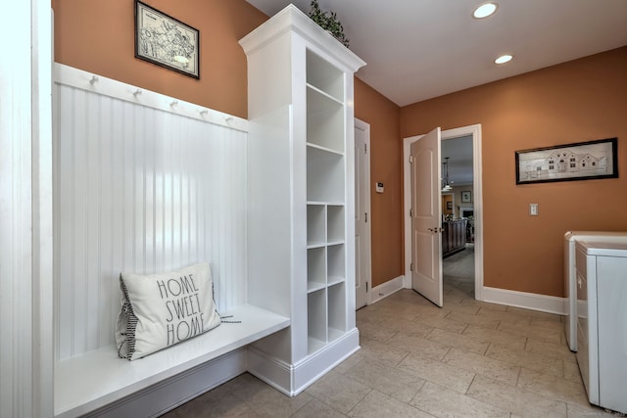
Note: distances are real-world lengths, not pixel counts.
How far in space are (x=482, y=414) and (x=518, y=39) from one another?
9.47 feet

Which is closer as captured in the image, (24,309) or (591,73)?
(24,309)

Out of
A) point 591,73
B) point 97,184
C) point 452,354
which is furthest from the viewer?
point 591,73

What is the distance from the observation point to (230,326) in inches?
60.3

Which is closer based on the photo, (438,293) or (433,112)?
(438,293)

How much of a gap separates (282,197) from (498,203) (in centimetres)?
275

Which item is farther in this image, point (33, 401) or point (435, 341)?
point (435, 341)

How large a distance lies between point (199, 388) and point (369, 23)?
283 centimetres

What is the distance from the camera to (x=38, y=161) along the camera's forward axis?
2.54 feet

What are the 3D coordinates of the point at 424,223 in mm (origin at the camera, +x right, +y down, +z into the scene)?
(1358, 180, 3363)

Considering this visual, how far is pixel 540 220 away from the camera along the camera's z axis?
292 centimetres

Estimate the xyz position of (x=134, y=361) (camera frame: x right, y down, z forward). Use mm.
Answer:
(-764, 653, 1177)

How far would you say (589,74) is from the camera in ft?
8.79

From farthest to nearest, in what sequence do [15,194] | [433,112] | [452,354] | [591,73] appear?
[433,112] > [591,73] > [452,354] > [15,194]

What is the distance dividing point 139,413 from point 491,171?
3.77 metres

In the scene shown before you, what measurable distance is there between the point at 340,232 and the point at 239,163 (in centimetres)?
89

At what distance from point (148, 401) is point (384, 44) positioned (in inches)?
121

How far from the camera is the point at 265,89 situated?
71.8 inches

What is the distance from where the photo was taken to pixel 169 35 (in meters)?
1.55

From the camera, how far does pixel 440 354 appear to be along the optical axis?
6.70 feet

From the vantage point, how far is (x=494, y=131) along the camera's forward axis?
3.18 metres

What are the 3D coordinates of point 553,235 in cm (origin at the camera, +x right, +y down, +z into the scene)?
(248, 27, 285)

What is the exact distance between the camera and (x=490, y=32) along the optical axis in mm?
2322
